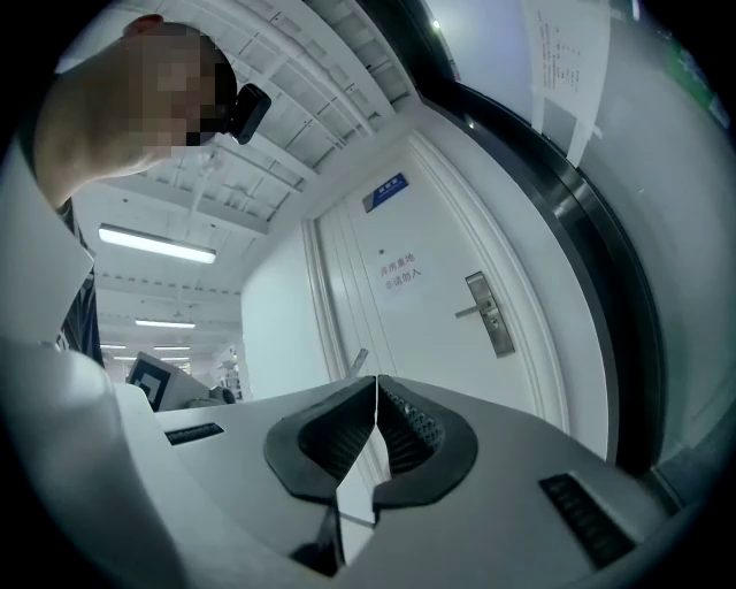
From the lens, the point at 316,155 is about 129 centimeters away.
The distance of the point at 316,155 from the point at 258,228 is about 101 centimeters.
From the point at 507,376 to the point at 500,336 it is 15 centimeters.
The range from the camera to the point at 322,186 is 127 centimeters.
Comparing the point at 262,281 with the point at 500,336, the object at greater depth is the point at 262,281.
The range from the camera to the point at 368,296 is 89 centimeters.
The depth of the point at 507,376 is 50 centimeters.
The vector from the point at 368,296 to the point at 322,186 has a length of 103 centimeters.
